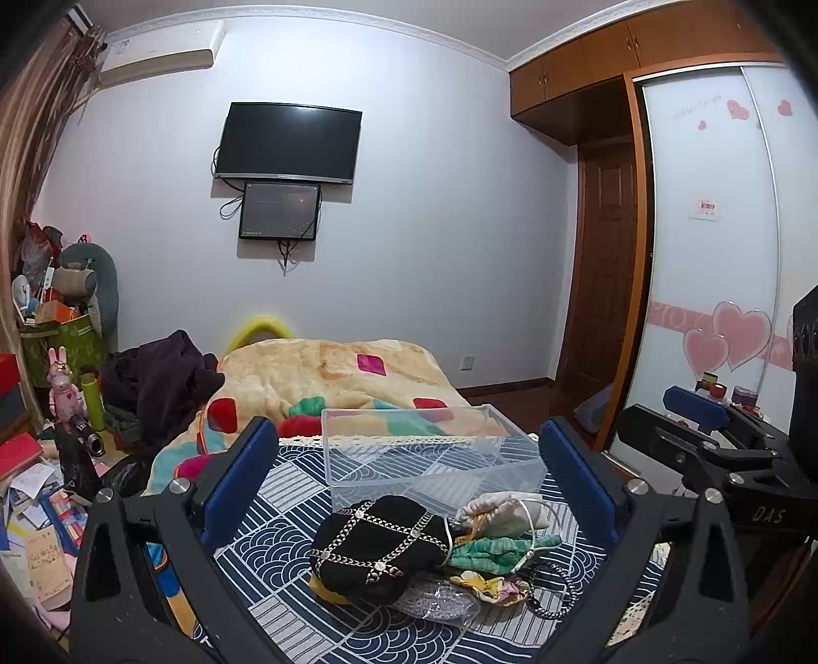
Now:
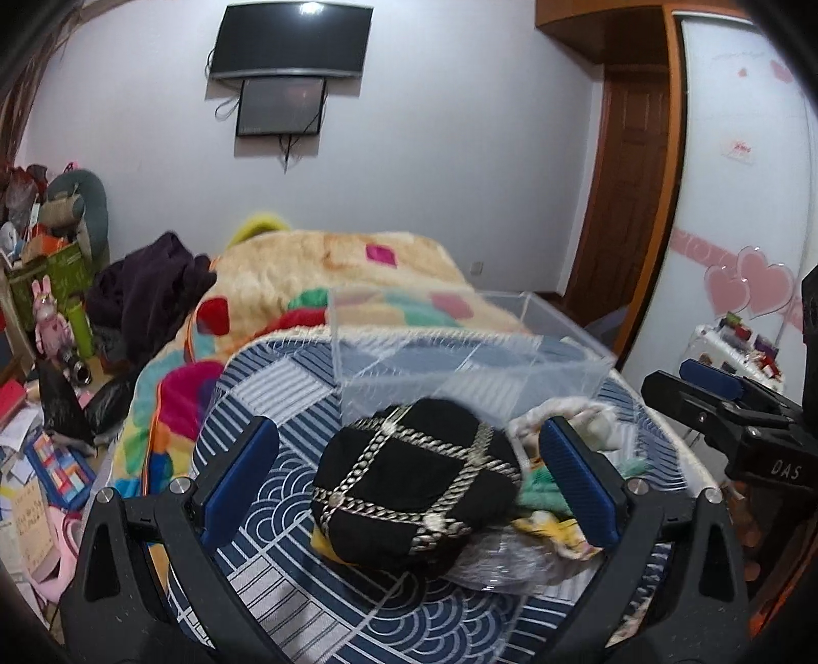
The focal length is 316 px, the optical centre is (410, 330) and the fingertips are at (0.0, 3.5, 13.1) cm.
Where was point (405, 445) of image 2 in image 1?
[369, 524]
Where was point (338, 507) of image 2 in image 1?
[326, 559]
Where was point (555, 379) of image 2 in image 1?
[513, 475]
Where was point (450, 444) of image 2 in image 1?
[398, 525]
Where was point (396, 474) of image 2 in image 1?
[363, 541]
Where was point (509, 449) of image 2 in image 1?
[442, 530]
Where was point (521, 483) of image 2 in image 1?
[449, 551]
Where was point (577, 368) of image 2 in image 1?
[533, 465]
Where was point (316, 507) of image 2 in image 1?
[313, 561]
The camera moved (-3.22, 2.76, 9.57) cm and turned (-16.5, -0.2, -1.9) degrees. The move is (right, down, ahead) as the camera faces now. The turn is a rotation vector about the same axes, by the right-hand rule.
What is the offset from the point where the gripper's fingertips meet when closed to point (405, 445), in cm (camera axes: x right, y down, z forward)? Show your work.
Match in image 1: (369, 524)
Lens distortion: too large to triangulate
Estimated depth: about 14.8 cm
Right of the camera: about -0.2 cm
Down from the camera: about 5.7 cm
Offset = (right, down, depth) - fingertips = (-0.2, 5.7, 14.8) - (0.0, 3.5, 13.1) = (-0.2, 2.2, 1.7) cm
Is that point where the fingertips would close? no
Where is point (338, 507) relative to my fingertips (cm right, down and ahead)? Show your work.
Match in image 1: (326, 559)
Lens distortion: too large to triangulate
Estimated depth: about 12.0 cm
Right of the camera: about -3.1 cm
Down from the camera: about 7.7 cm
Offset = (right, down, depth) - fingertips = (-3.1, 7.7, 12.0) - (0.0, 3.5, 13.1) = (-3.1, 4.2, -1.1) cm
Is that point where the fingertips would close? no
